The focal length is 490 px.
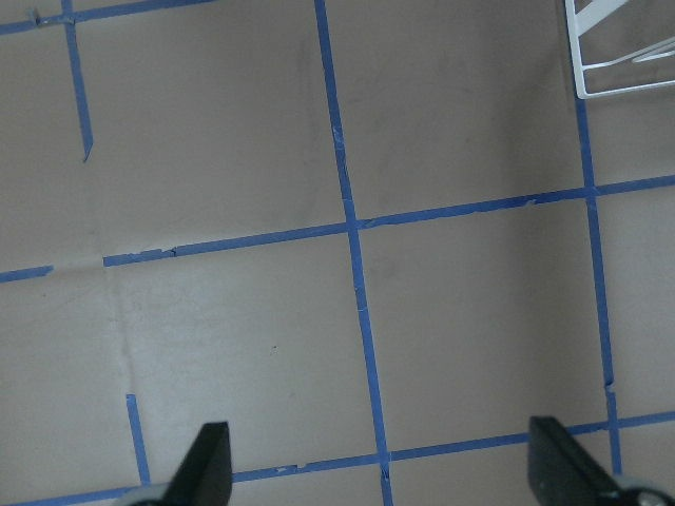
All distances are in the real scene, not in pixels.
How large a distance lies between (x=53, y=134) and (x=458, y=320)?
443 millimetres

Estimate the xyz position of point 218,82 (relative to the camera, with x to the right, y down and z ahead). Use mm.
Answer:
(-122, -163, 475)

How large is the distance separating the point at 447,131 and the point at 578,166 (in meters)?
0.135

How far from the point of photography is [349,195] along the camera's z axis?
1.587 feet

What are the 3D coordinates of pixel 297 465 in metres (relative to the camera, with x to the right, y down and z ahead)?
(-0.047, 0.223, 0.504)

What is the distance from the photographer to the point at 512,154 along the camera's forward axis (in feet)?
1.579

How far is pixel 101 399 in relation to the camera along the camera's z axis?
0.497m

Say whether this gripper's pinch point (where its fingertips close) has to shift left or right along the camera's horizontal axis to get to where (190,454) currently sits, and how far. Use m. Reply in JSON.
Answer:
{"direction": "left", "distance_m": 0.050}

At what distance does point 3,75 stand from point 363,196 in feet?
1.220

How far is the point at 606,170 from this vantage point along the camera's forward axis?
0.483 meters

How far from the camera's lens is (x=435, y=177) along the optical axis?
48.3 cm

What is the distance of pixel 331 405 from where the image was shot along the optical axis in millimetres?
499

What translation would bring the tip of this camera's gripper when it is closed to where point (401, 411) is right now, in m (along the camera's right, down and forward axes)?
(0.048, 0.106, 0.340)

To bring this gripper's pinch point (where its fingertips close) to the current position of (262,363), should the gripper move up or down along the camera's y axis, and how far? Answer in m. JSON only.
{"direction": "down", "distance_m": 0.055}

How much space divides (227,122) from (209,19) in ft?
0.328

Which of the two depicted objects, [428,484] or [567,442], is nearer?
[567,442]

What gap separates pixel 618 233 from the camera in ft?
1.599

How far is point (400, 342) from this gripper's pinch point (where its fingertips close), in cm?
34.0

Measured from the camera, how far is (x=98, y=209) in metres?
0.483

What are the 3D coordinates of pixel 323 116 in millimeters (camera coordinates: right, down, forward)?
(-20, -131, 478)

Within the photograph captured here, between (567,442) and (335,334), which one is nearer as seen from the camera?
(567,442)

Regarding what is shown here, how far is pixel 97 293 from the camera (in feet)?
1.606

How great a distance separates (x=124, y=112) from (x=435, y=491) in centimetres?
49.6

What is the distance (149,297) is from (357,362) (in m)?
0.219

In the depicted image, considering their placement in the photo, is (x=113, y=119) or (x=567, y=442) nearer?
(x=567, y=442)
